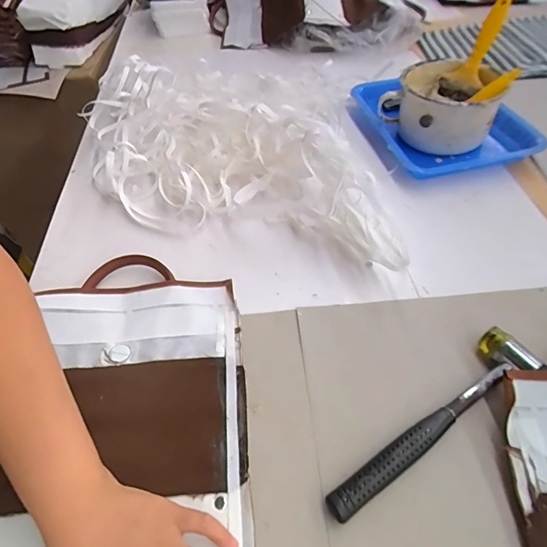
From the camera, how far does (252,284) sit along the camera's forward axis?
1.523 feet

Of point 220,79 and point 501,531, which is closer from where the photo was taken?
point 501,531

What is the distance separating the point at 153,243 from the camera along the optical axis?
1.681 feet

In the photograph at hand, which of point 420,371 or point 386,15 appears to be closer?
point 420,371

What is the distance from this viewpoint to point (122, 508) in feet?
0.89

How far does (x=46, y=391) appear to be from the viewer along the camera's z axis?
27.2 cm

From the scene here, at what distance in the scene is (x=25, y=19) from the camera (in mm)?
882

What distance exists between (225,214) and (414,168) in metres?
0.27

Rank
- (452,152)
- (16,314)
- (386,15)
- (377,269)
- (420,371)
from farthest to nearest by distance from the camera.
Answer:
(386,15), (452,152), (377,269), (420,371), (16,314)

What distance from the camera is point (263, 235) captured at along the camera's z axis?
0.52m

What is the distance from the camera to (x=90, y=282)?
452 mm

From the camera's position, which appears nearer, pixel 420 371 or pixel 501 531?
pixel 501 531

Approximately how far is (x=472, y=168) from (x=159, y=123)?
0.46 metres

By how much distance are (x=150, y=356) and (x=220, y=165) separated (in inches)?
12.00

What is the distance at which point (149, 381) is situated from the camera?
1.252ft

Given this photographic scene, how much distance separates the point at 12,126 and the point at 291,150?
0.88 m

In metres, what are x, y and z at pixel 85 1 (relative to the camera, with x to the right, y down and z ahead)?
(-0.480, -0.693, 0.998)

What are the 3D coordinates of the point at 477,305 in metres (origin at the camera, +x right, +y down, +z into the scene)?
(0.219, 0.034, 0.420)

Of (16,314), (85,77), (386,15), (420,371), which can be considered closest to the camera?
(16,314)

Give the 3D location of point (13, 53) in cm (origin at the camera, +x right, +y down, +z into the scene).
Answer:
(-63.2, -53.4, 95.1)

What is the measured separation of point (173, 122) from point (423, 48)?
58.2 centimetres

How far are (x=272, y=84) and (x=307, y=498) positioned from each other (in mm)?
582

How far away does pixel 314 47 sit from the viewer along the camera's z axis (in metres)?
0.86
